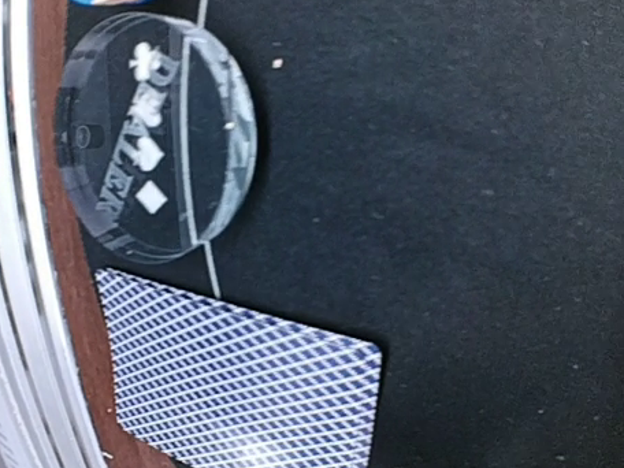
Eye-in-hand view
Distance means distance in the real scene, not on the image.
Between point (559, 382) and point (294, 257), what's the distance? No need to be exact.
63 mm or so.

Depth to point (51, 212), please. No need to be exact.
Point (51, 212) sits about 141 mm away.

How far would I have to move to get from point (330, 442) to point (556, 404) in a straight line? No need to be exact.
I get 57 mm.

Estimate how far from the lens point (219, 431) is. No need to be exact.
127 mm or so.

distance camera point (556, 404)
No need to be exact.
Approximately 84 mm.

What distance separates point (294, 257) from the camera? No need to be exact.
I'd say 101 mm.

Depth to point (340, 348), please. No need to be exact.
Close to 101 mm.

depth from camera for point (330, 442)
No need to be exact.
It's 111 mm away.

